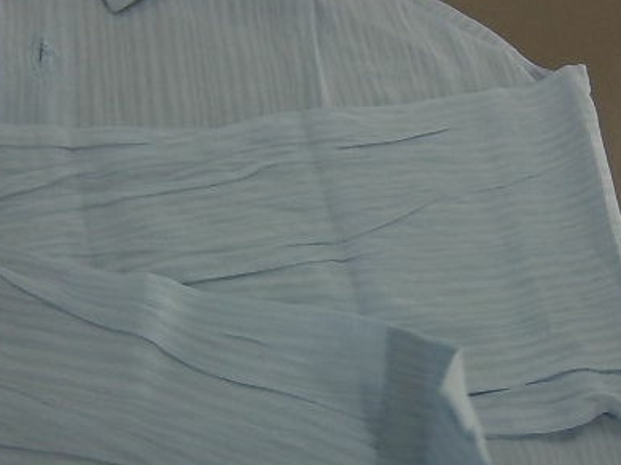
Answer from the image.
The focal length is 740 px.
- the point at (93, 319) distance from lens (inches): 9.5
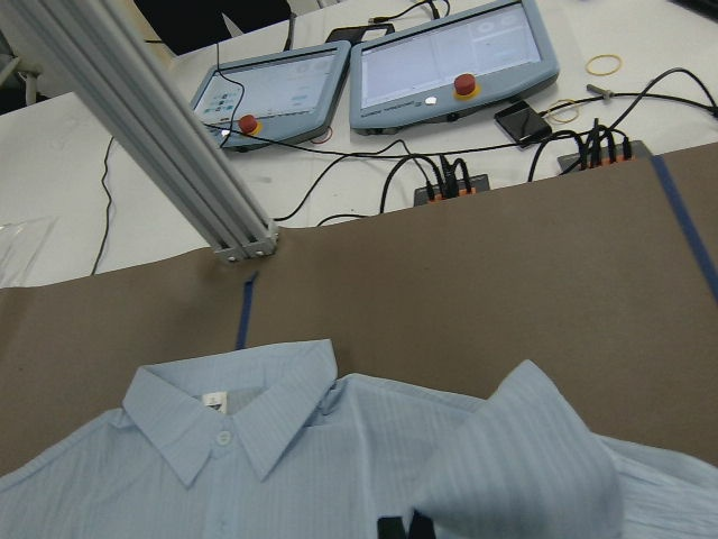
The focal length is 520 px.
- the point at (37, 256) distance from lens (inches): 34.4
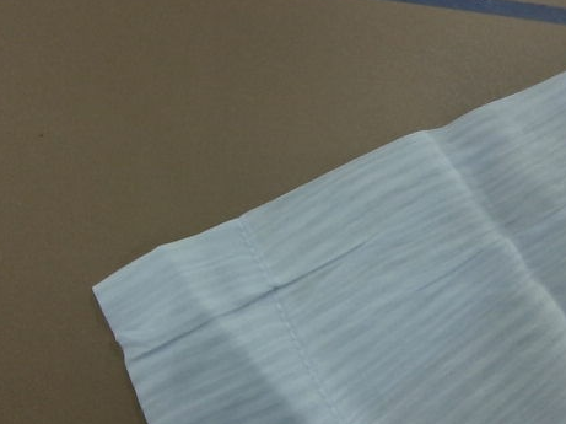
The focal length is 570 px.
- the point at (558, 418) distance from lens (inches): 7.0
